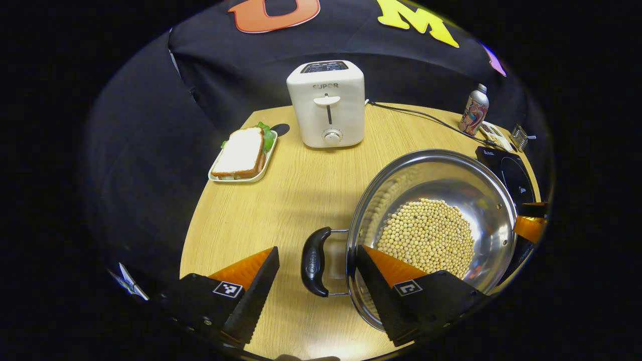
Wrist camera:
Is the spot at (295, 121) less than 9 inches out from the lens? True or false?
False
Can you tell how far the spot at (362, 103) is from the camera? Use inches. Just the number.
8.1
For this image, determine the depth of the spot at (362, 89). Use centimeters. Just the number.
18.7
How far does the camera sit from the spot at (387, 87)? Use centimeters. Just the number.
36.3
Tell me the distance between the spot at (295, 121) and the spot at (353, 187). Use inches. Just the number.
9.7
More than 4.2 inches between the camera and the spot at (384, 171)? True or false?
True
